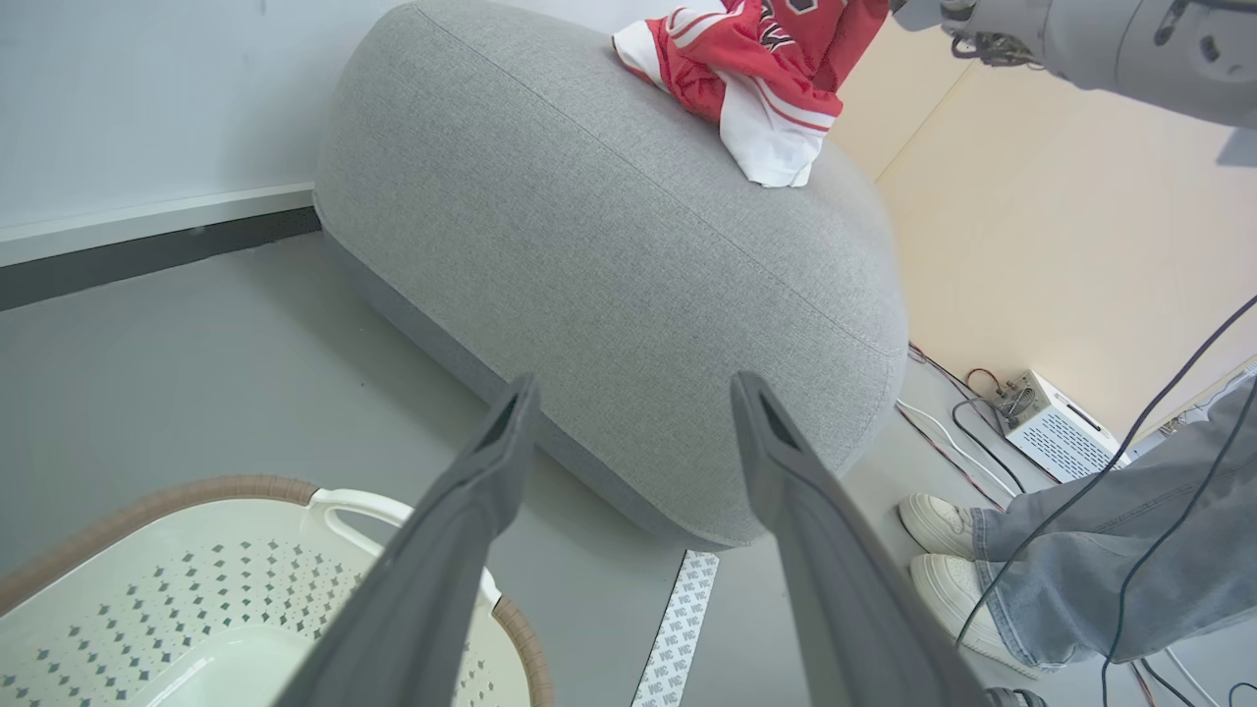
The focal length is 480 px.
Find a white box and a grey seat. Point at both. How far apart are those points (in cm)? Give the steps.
White box: pixel (1056, 427), depth ~ 119.2 cm
Grey seat: pixel (609, 246), depth ~ 35.2 cm
Gap in the image plane ~ 115.9 cm
Depth gap = 119.2 - 35.2 = 84.0 cm
Straight-line distance = sqrt(gap in the image plane**2 + depth gap**2) = sqrt(115.9**2 + 84.0**2) = 143.1 cm
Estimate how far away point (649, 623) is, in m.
0.446
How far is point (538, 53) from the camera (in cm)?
38.7
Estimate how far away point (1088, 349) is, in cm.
125.3
